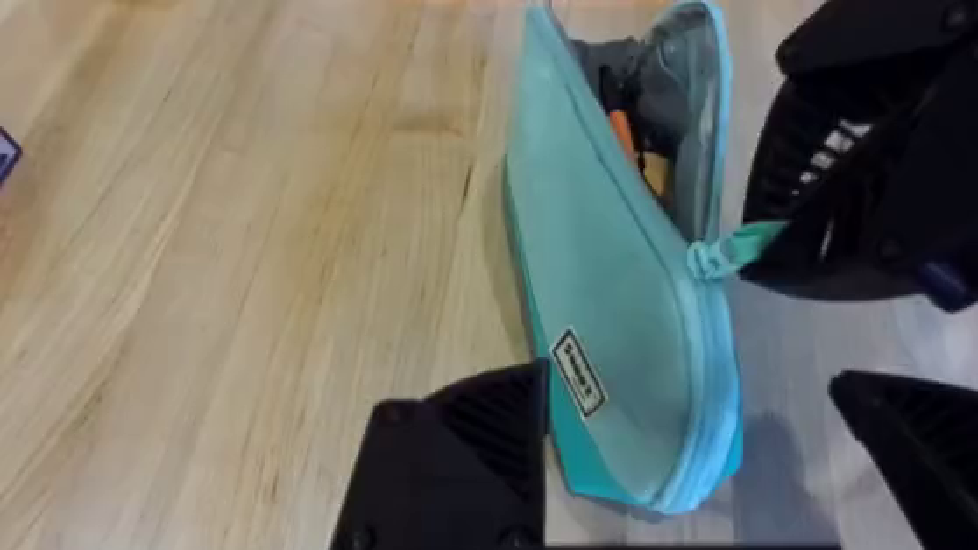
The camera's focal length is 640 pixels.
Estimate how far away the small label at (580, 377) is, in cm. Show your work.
Actual size ≈ 3.2 cm
Endpoints: (560, 339), (596, 409)
Size in the image = √((596 − 560)² + (409 − 339)²) = 79 px
Depth = focal length × actual size ÷ size in the image = 640 × 3.2 ÷ 79 = 25.9 cm
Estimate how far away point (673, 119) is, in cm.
32.4
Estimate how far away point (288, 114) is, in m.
0.35
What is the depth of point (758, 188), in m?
0.20
